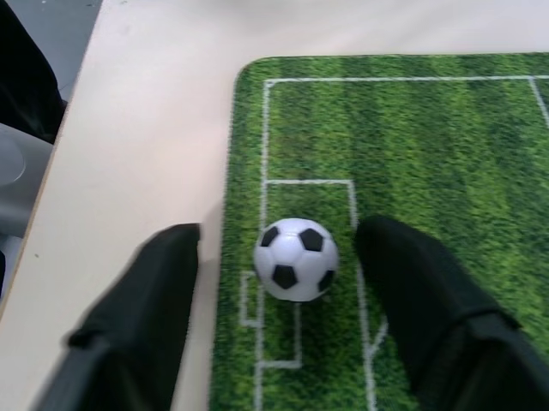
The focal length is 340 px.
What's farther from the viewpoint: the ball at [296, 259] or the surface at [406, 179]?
The surface at [406, 179], it's more distant.
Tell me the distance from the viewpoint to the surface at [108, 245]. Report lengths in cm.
The surface at [108, 245] sits about 10.9 centimetres away.
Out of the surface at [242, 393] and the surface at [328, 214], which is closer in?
The surface at [242, 393] is nearer.
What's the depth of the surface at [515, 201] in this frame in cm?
It's about 10.9 centimetres away.
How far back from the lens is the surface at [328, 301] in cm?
The camera is 9.6 centimetres from the surface at [328, 301].
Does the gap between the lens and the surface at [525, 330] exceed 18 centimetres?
no
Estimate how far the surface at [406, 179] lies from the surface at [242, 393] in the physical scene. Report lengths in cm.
Around 8.2 centimetres, point to point.
